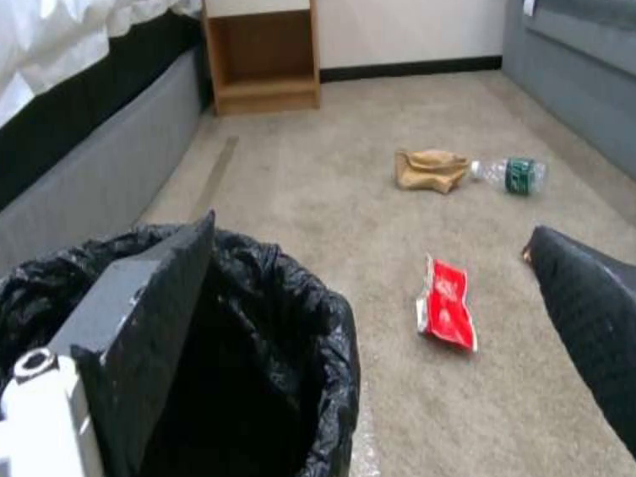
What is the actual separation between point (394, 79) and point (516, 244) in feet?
3.712

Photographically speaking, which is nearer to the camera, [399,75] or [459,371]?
[459,371]

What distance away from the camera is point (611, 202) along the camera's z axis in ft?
2.996

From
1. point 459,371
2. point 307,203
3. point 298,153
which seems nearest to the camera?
point 459,371

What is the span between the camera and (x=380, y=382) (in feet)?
1.991

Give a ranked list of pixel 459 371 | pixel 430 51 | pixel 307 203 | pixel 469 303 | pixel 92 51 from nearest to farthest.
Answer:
1. pixel 459 371
2. pixel 469 303
3. pixel 92 51
4. pixel 307 203
5. pixel 430 51

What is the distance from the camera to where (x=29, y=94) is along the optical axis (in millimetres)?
668

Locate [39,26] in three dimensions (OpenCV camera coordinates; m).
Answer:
(-0.438, -0.251, 0.672)

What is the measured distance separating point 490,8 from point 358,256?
4.471 ft

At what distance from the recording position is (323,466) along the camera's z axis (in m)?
0.192

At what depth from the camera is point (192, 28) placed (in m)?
1.559

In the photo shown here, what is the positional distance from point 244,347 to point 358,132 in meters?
1.074

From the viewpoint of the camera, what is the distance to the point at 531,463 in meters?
0.491

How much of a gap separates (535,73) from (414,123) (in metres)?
0.500

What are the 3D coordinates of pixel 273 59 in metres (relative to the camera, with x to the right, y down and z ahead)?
(-0.189, -0.580, 1.795)

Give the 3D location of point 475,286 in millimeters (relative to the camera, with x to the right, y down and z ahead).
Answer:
(290, 66, 744)

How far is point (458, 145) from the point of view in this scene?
122.8 centimetres

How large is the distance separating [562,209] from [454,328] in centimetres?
47.2

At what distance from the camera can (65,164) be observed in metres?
0.800

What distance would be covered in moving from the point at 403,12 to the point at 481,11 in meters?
0.343

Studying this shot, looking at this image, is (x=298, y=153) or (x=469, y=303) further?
(x=298, y=153)

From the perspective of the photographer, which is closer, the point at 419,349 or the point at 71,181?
the point at 419,349

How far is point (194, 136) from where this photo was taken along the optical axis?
57.29 inches
